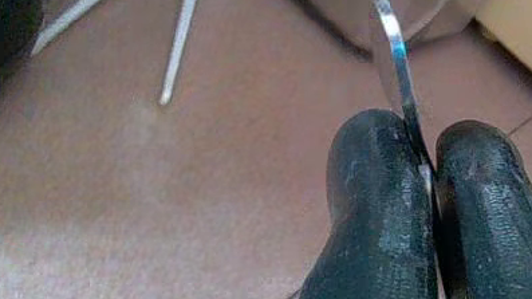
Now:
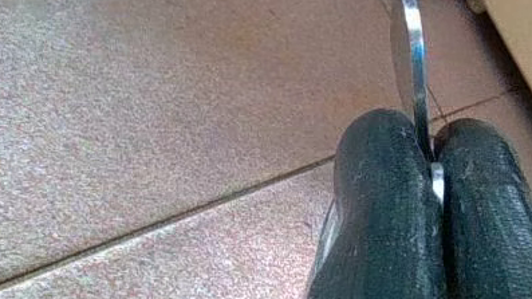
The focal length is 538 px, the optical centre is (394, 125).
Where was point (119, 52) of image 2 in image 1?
[150, 230]
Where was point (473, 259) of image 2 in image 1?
on the gripper
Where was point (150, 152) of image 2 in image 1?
out of view
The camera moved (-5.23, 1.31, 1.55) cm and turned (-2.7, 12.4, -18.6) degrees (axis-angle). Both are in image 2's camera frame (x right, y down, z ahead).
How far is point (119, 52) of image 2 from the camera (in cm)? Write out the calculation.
Same point in image 1: (150, 230)
Lens distortion: small
Without the rotation = (150, 230) rotated by (2.7, -12.4, 18.6) degrees = (-26, 102)
Disparity in x = -26 - 119 = -145 px
Pixels from centre = -26 - 394 = -420 px
Depth = (focal length * move right - pixels from centre * move ahead) / disparity = (538 * (-5.23) - (-420) * 1.55) / (-145) = (-2813.74 - (-651)) / (-145) = -2162.74 / (-145) = 14.9 cm
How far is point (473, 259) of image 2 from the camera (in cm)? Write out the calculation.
Same point in image 1: it moves with the camera, so can't triangulate
Depth ≈ 6.4 cm
